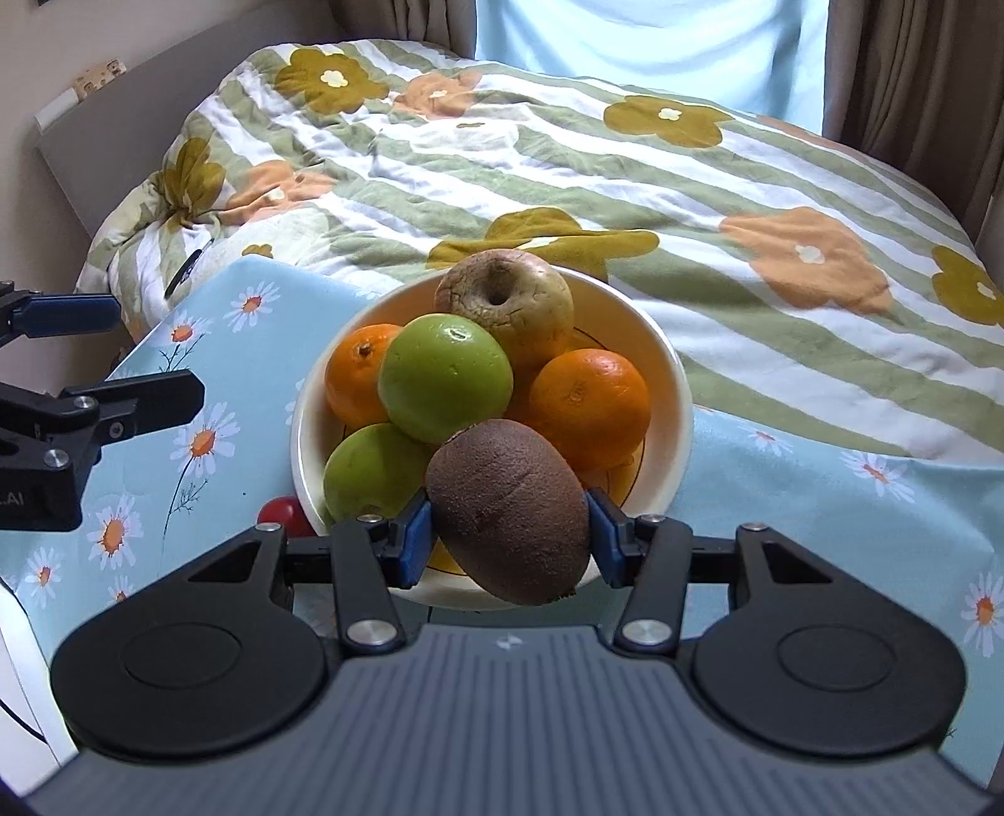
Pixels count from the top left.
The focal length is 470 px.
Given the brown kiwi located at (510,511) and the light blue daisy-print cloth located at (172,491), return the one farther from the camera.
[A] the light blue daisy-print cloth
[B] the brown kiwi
A
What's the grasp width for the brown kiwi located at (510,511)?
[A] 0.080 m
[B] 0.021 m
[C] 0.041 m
C
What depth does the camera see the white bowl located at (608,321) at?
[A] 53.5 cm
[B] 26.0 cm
B
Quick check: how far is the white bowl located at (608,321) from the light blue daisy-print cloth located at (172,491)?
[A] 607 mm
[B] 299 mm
B
